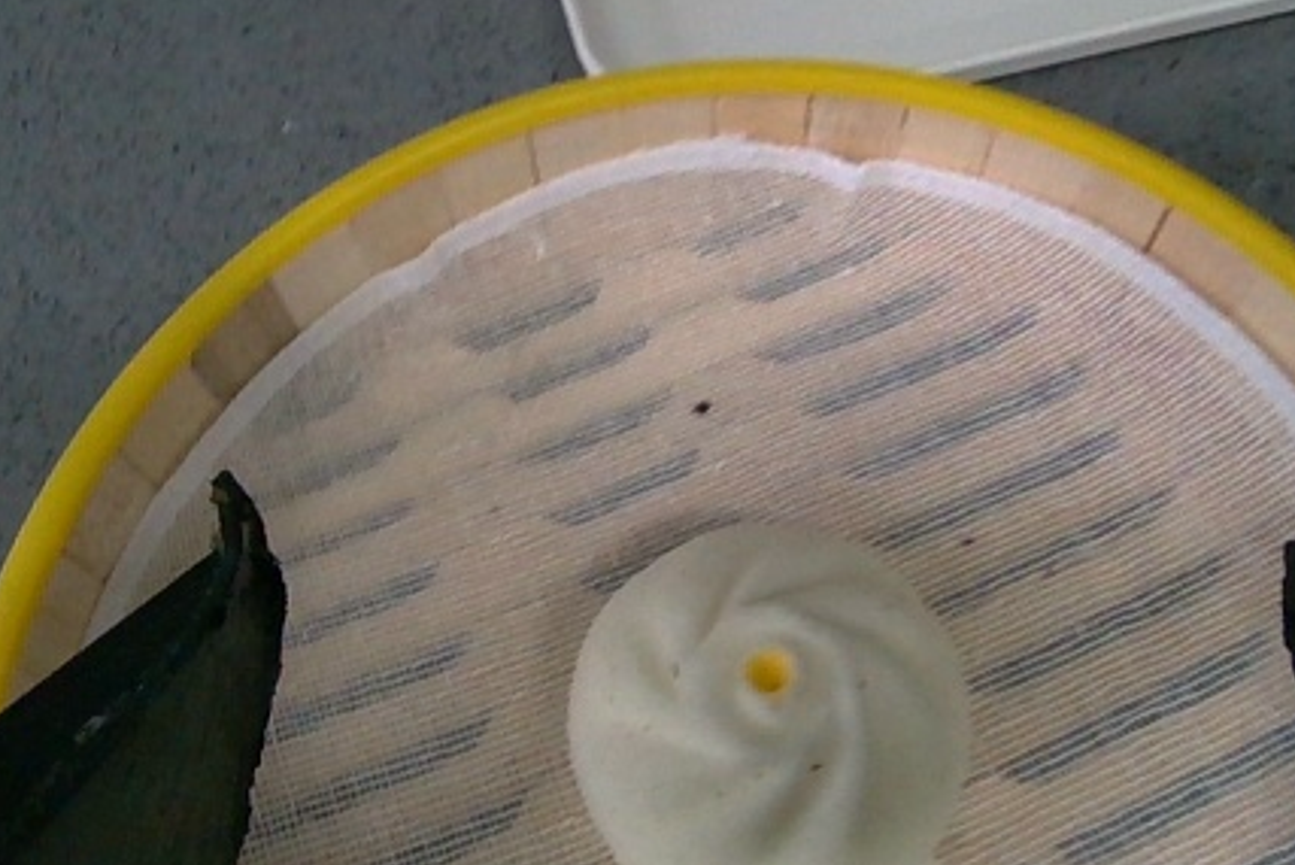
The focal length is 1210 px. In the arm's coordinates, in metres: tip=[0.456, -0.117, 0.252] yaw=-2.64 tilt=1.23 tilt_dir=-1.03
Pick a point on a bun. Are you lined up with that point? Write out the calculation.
Bun: at (768, 723)
Going straight down, the gripper lands at: (768, 838)
Gap right in the image ≈ 0.001 m
Gap up in the image ≈ 0.013 m
Image right, in the arm's axes = (cos(yaw), sin(yaw)) = (cos(-2.64), sin(-2.64)) = (-0.877, -0.481)
Image up, in the arm's axes = (-sin(yaw), cos(yaw)) = (0.481, -0.877)
Move = gap right × image right + gap up × image up = 0.001 × (-0.877, -0.481) + 0.013 × (0.481, -0.877) = (0.005, -0.012) m
Target = tip + move = (0.456, -0.117) + (0.005, -0.012) = (0.461, -0.129) m
Distance to move = √(0.005² + (-0.012)²) = 0.013 m
Lined up (within 0.02 m)? 0.013 < 0.02, so yes
